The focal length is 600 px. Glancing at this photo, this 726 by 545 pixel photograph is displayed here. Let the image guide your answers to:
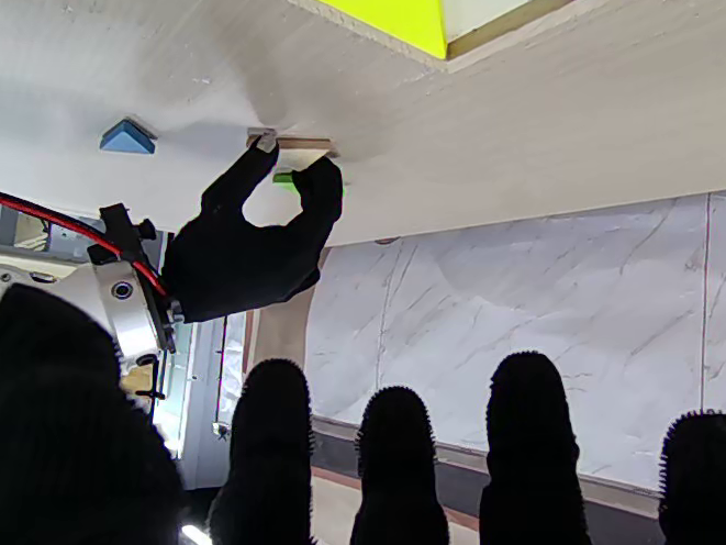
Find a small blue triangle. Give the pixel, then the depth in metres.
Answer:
(127, 137), 0.489 metres

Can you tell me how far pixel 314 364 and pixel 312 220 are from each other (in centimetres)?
59.2

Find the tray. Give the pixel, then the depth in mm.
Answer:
[509, 34], 264 mm

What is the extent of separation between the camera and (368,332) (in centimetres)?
90.6

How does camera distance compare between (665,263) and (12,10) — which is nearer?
(12,10)

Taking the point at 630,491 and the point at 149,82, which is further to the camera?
the point at 630,491

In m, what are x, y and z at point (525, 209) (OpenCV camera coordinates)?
(0.163, -0.062, 0.594)

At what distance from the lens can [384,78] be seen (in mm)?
349

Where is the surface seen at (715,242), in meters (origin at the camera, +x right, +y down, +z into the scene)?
(0.321, -0.027, 0.525)

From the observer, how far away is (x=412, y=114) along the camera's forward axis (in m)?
0.396

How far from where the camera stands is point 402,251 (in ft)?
2.844

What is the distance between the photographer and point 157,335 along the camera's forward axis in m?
0.412

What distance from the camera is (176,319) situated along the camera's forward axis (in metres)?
0.435

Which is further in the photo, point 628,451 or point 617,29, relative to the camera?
point 628,451

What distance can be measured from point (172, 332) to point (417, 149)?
0.732ft

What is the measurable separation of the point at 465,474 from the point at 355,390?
245 millimetres

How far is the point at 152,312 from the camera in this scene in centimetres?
41.1

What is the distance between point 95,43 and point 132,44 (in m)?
0.021

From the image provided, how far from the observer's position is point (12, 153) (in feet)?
1.971
